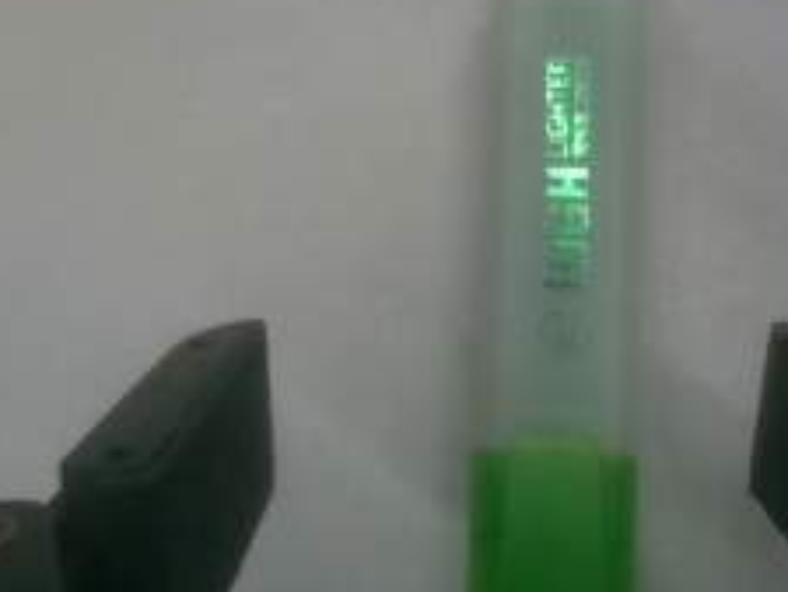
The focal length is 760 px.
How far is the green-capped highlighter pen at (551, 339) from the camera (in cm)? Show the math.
Actual span ≈ 1.9 cm
Edge pixels: (494, 338), (627, 341)
Span in the image = sqrt((627 - 494)^2 + (341 - 338)^2) = 133 px
Depth = focal length * actual span / span in the image = 760 * 1.9 / 133 = 10.9 cm
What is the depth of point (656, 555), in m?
0.120
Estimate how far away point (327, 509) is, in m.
0.126
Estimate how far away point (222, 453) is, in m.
0.080
